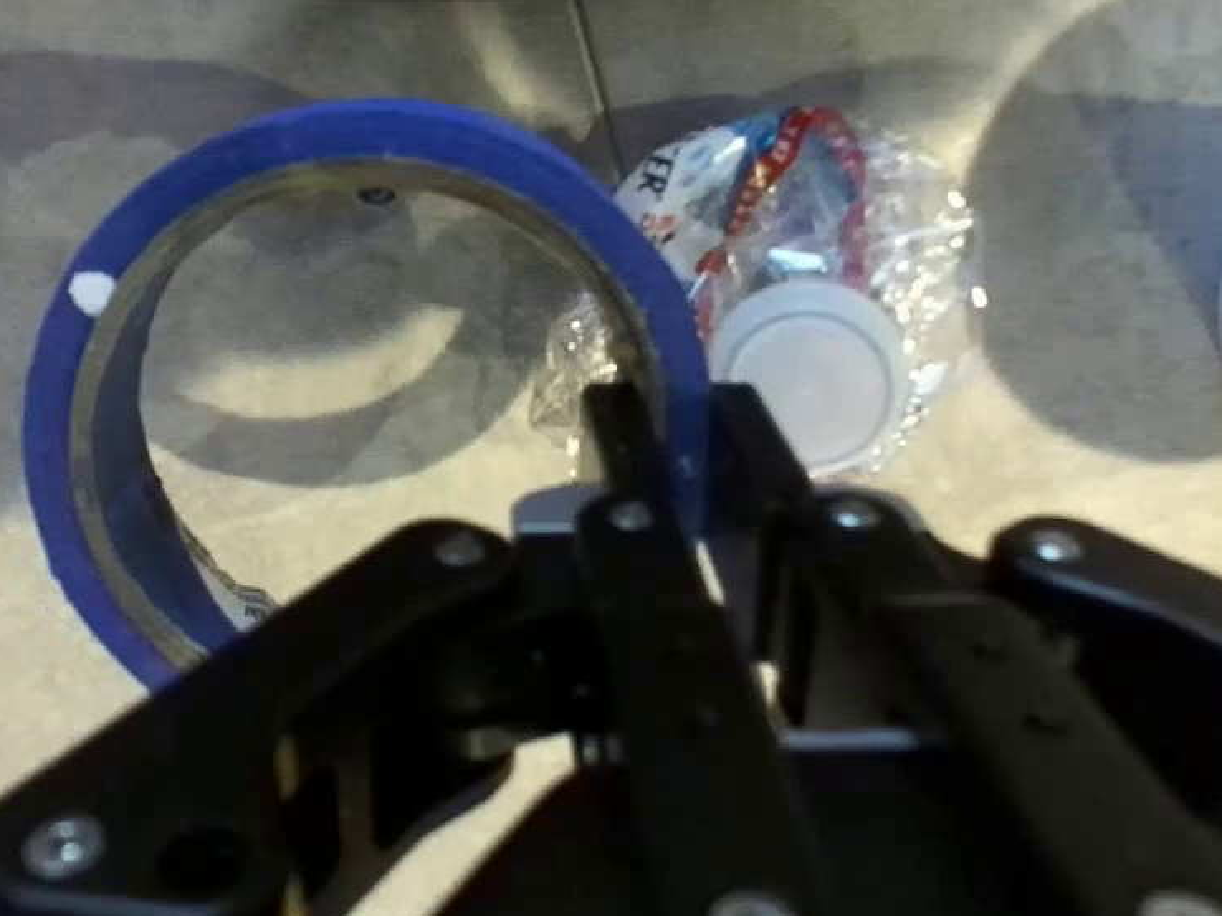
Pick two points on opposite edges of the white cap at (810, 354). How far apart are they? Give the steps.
Actual span ≈ 2.8 cm
Opposite edges: (750, 296), (890, 431)
Span in pixels = √((890 - 750)² + (431 - 296)²) = 194 px
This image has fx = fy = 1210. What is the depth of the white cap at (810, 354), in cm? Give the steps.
Depth = focal length · actual span / span in pixels = 1210 · 2.8 / 194 = 17.5 cm
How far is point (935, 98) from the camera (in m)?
0.213
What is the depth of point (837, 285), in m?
0.177
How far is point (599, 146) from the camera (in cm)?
21.9
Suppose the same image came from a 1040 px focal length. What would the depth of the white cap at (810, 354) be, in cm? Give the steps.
Depth = focal length · actual span / span in pixels = 1040 · 2.8 / 194 = 15.0 cm
